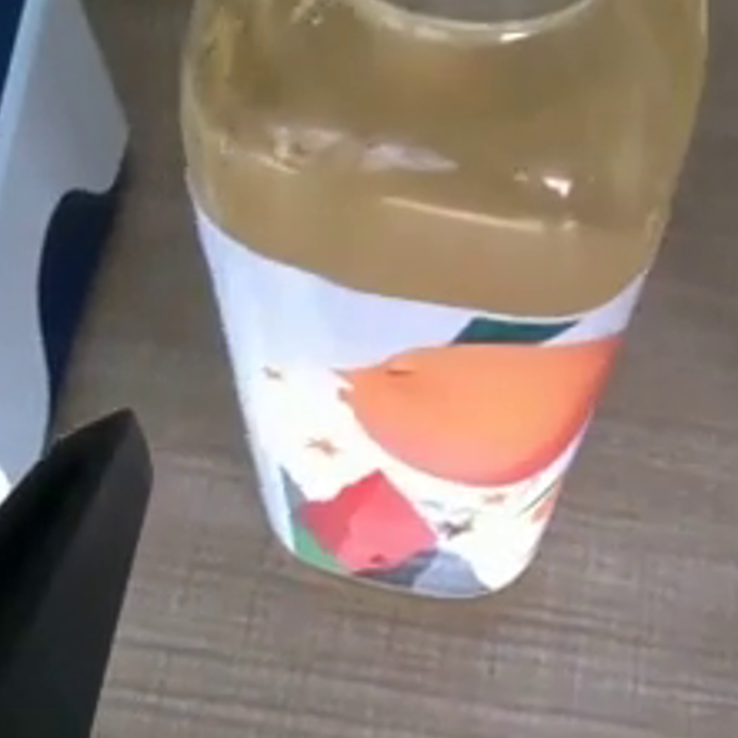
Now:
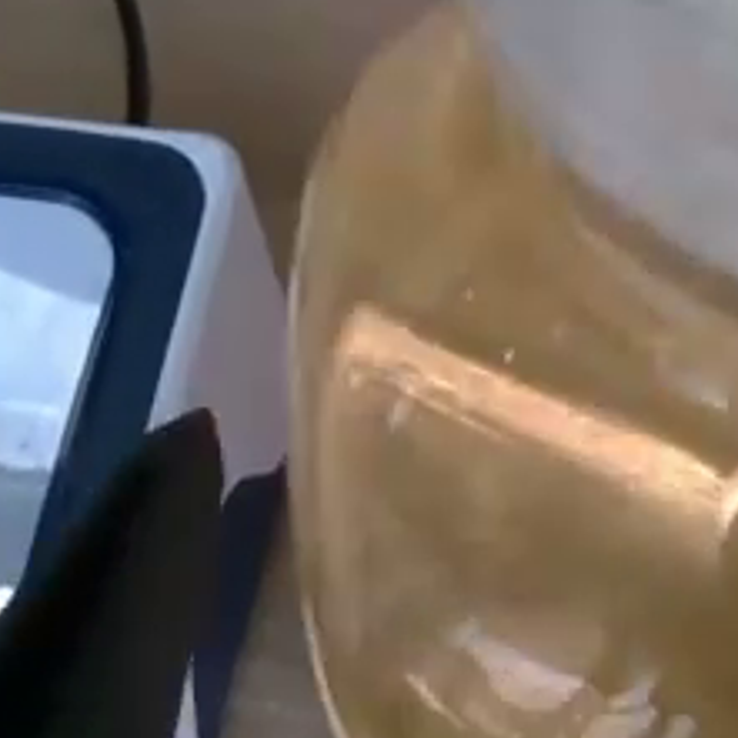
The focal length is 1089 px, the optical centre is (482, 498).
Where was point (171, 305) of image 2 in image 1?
[7, 42]
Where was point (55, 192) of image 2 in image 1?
out of view
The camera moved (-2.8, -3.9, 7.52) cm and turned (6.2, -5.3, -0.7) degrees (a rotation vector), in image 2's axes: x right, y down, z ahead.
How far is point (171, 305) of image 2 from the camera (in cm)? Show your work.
Match in image 1: (7, 42)
Lens distortion: small
Corrected for the turn = (7, 42) rotated by (-6.2, 5.3, 0.7) degrees = (142, 183)
Parallax in y = 183 − 305 = -122 px
Pixels from centre = 183 − 498 = -315 px
Depth = (focal length × move down − pixels from centre × move ahead) / parallax = (1089 × (-3.9) − (-315) × 7.52) / (-122) = (-4247.1 − (-2368.8)) / (-122) = -1878.3 / (-122) = 15.4 cm
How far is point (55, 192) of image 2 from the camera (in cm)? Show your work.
Match in image 1: out of view, so can't triangulate
Depth by eye ≈ 15.5 cm
